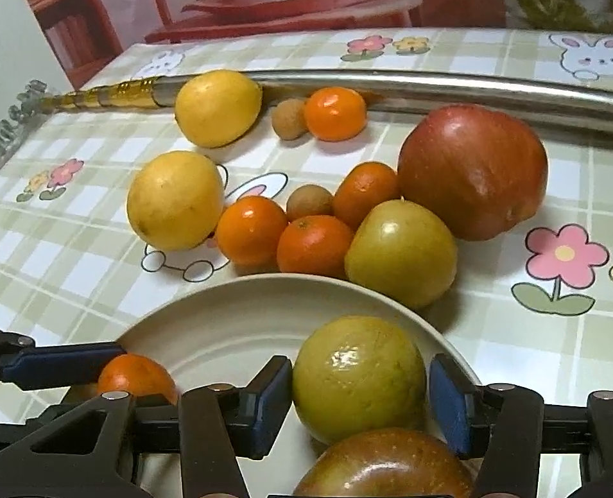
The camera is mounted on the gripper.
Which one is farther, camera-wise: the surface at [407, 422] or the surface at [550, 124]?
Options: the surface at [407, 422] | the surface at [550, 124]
the surface at [550, 124]
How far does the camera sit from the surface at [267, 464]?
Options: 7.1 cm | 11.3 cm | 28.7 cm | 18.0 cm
18.0 cm
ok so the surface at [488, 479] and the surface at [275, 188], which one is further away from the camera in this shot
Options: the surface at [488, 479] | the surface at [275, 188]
the surface at [275, 188]
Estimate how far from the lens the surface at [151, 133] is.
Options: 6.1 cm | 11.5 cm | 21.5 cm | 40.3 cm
40.3 cm
